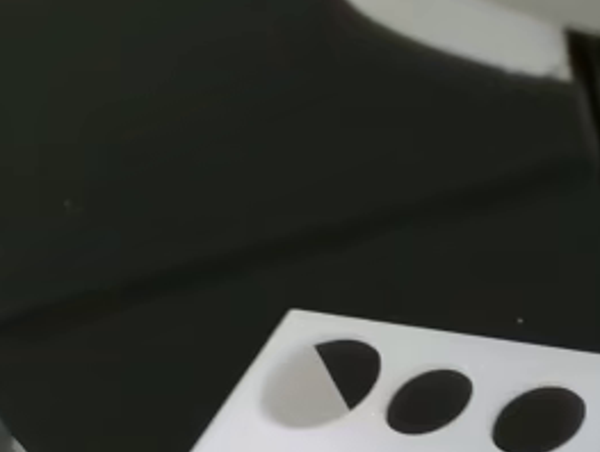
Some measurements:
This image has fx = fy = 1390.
If you stretched a string from pixel <5, 220> straight to pixel <373, 357>, how long would it be?
Answer:
Roughly 314 mm
whats closer to the camera pixel <144, 108> or pixel <373, 357>
Answer:
Pixel <373, 357>
Range to pixel <327, 14>?
Answer:
Roughly 658 mm
Tell me how far it is between pixel <327, 14> and pixel <487, 115>.
Answer:
Roughly 135 mm
Given pixel <393, 334> and pixel <487, 115>, return the one closer to the camera.
Answer:
Pixel <393, 334>
